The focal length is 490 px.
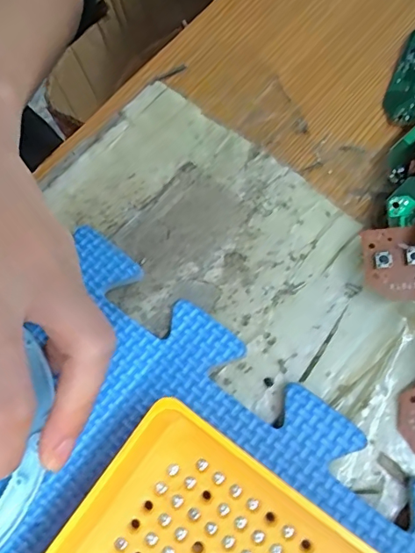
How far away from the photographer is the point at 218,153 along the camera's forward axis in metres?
0.230

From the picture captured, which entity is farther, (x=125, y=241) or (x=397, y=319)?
(x=125, y=241)

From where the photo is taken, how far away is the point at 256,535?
159 millimetres

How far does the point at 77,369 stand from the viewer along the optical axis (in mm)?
151

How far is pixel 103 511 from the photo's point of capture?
16.5 cm

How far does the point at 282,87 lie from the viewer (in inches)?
9.46

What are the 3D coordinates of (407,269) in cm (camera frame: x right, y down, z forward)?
(7.8, -0.3, 18.9)

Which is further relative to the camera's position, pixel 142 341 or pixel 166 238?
pixel 166 238

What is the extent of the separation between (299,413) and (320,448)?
1.4cm

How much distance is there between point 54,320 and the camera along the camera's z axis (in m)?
0.150

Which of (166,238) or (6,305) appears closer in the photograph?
(6,305)

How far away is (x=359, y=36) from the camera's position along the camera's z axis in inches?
9.54

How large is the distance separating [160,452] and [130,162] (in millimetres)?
131

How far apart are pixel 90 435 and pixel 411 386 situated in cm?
12.3

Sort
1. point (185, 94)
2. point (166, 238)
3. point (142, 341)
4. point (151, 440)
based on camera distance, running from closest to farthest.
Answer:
point (151, 440) < point (142, 341) < point (166, 238) < point (185, 94)

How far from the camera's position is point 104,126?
0.241 metres

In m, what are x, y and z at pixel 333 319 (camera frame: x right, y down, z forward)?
(0.052, 0.018, 0.199)

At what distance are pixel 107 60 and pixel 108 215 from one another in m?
0.570

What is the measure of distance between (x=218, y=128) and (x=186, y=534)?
0.173 meters

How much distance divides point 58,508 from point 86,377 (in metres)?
0.061

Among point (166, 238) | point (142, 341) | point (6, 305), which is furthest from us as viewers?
point (166, 238)

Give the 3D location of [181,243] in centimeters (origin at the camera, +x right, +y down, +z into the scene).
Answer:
(-1.2, -1.5, 21.8)

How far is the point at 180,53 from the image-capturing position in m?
0.255
